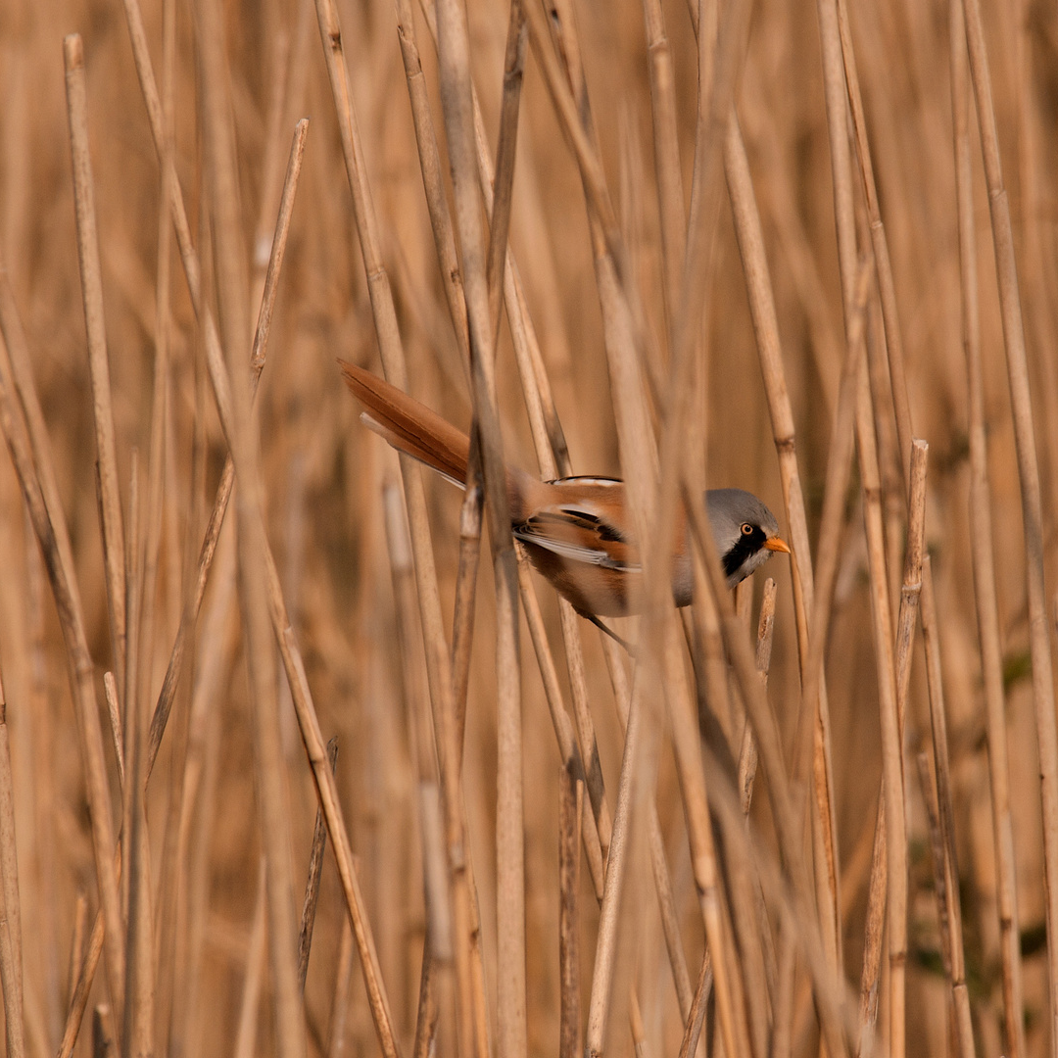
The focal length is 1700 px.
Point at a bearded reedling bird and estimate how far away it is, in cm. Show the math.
Pixel: (572, 514)
Edges: (339, 367), (738, 581)
Span in the image = sqrt((738 - 339)**2 + (581 - 367)**2) = 453 px
Actual span ~ 14.2 cm
Distance from the camera = focal length * actual span / span in the image = 1700 * 14.2 / 453 = 53.3 cm
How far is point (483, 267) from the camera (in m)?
0.388
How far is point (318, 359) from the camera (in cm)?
77.1
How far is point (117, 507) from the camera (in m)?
0.464
